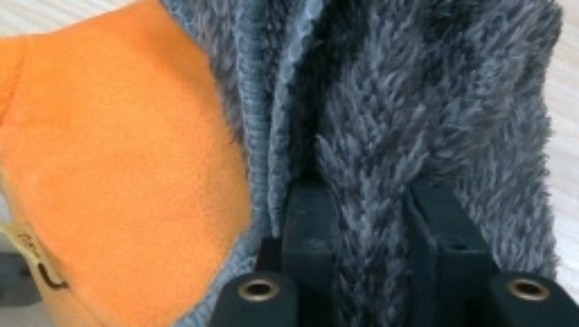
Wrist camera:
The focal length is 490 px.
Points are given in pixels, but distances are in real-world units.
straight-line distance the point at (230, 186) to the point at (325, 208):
2.8 cm
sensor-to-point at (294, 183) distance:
9.2 cm
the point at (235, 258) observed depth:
9.6 cm
